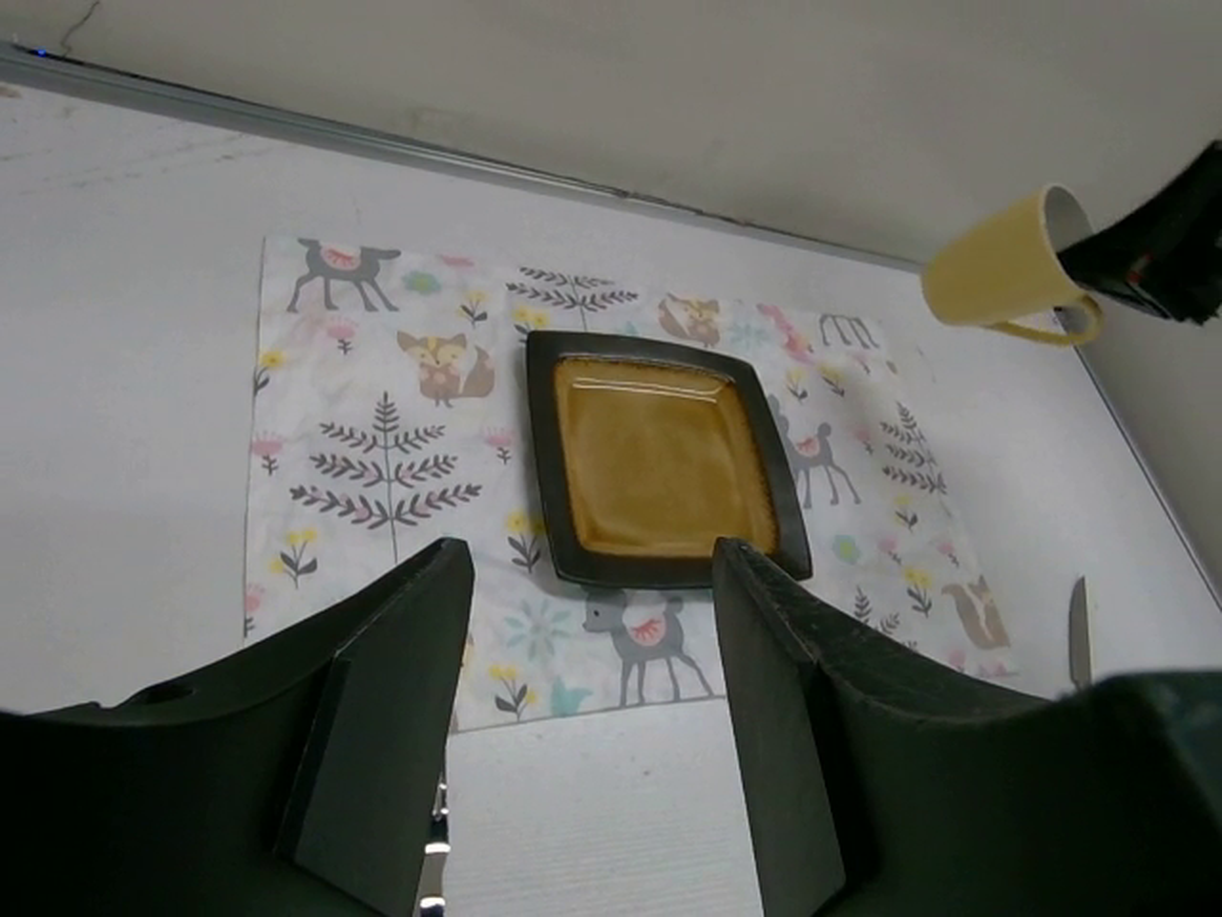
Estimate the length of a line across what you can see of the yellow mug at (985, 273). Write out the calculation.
Real size ≈ 9.9 cm
Edge pixels: (923, 281), (1060, 265)
Apparent size = √((1060 - 923)² + (281 - 265)²) = 138 px
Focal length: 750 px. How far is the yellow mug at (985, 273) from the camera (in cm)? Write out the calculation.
Distance = focal length · real size / apparent size = 750 · 9.9 / 138 = 53.8 cm
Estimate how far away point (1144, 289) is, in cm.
46.7
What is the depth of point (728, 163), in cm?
70.6
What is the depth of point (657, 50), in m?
0.60
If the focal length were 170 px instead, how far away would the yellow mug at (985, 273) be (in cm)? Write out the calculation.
Distance = focal length · real size / apparent size = 170 · 9.9 / 138 = 12.2 cm
